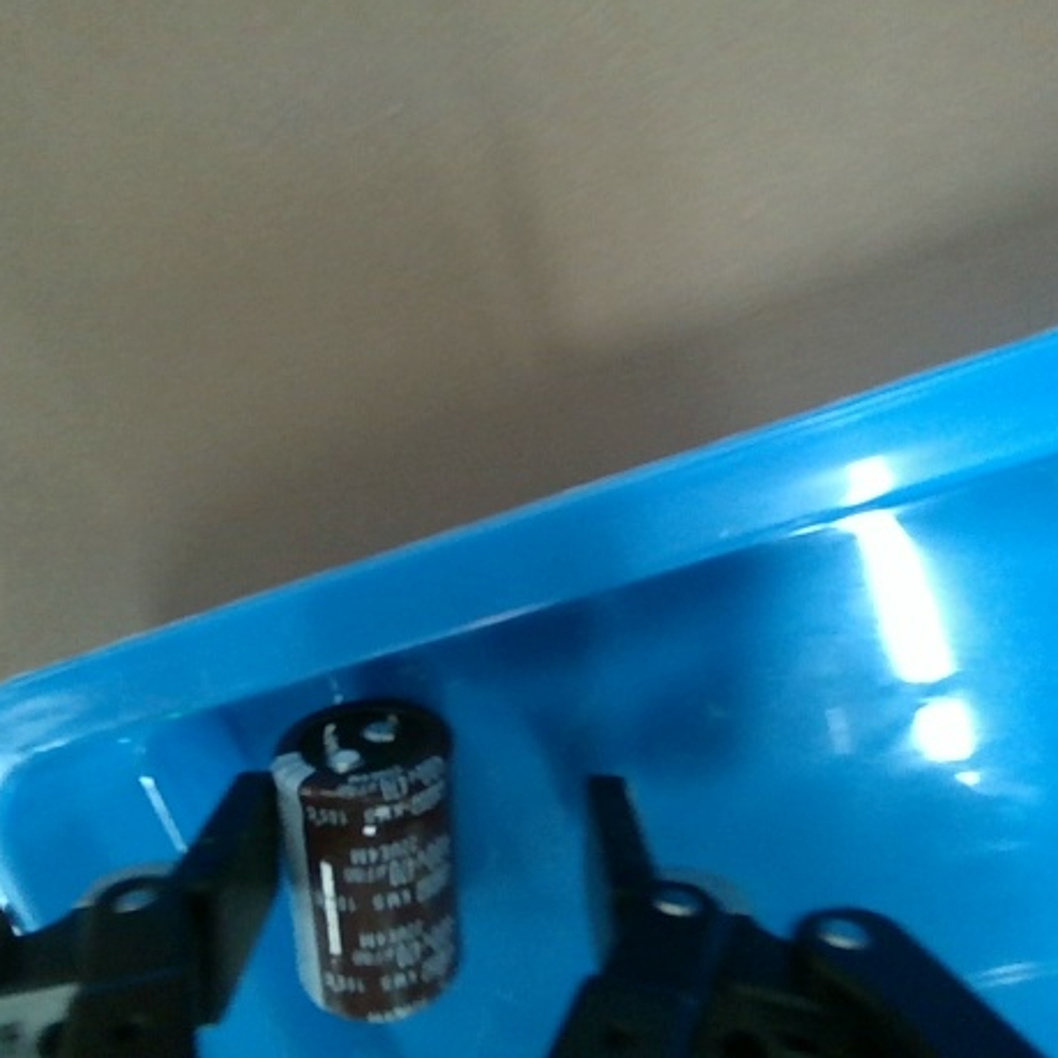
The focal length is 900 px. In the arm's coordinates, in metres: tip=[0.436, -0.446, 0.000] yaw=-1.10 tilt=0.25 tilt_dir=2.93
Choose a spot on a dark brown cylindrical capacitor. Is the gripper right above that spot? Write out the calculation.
Dark brown cylindrical capacitor: at (363, 771)
Where the gripper would land: (428, 852)
Gap right in the picture ≈ -0.004 m
Gap up in the picture ≈ 0.029 m
Picture right, in the arm's axes = (cos(yaw), sin(yaw)) = (cos(-1.10), sin(-1.10)) = (0.454, -0.891)
Picture up, in the arm's axes = (-sin(yaw), cos(yaw)) = (0.891, 0.454)
Move = gap right * picture right + gap up * picture up = -0.004 * (0.454, -0.891) + 0.029 * (0.891, 0.454) = (0.024, 0.017) m
Goal = tip + move = (0.436, -0.446) + (0.024, 0.017) = (0.460, -0.429) m
Length of the move = sqrt(0.024^2 + 0.017^2) = 0.029 m
Lined up (within 0.02 m)? 0.029 >= 0.02, so no
